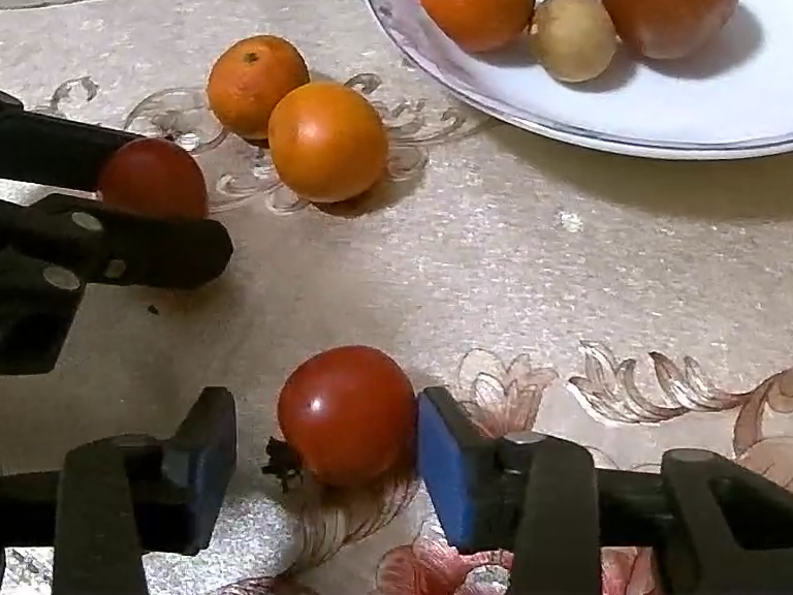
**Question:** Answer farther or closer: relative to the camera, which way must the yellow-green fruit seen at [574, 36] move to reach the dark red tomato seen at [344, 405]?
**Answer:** closer

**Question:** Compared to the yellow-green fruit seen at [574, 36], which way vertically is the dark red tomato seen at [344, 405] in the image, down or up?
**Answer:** down

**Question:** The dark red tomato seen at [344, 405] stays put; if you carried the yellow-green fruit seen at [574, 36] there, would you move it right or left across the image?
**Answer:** left

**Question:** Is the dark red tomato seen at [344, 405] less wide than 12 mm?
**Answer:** no

